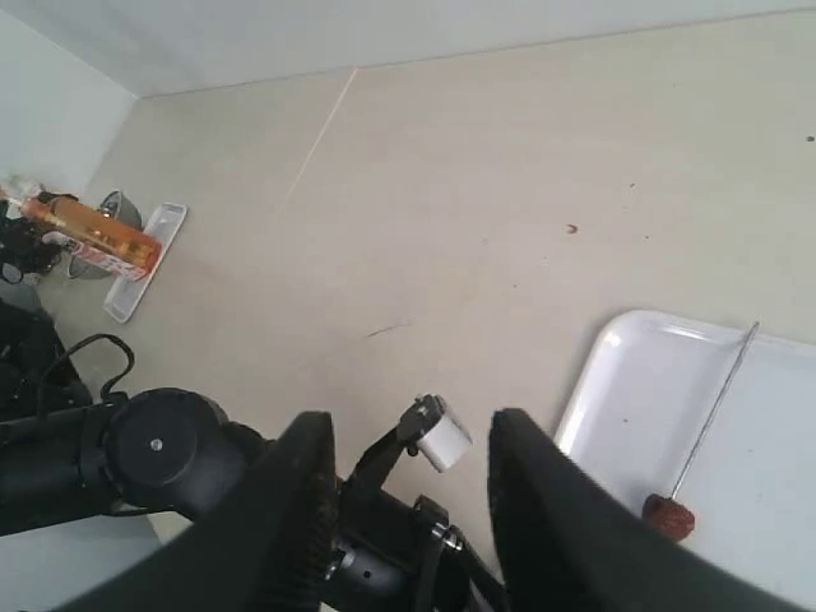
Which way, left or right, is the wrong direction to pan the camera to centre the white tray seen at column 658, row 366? left
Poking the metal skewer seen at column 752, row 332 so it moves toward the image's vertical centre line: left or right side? right
